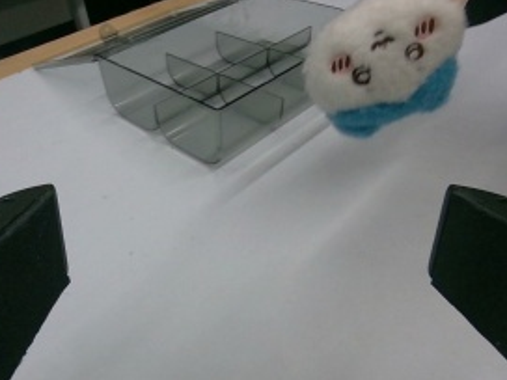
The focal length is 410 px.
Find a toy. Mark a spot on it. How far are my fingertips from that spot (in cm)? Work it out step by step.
Where the fingertips would meet: at (254, 227), depth ≈ 11.2 cm
Toy: at (381, 62), depth ≈ 16.2 cm
Forward = object depth - fingertip depth = 16.2 - 11.2 = 5.0 cm
Right of the fingertips ≈ 5.6 cm
Down from the fingertips ≈ -6.5 cm
Straight-line distance = sqrt(forward^2 + right^2 + down^2) = sqrt(5.0^2 + 5.6^2 + (-6.5)^2) = 9.9 cm
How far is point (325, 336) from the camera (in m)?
0.175
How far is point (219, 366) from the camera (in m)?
0.168
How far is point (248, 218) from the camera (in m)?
0.229
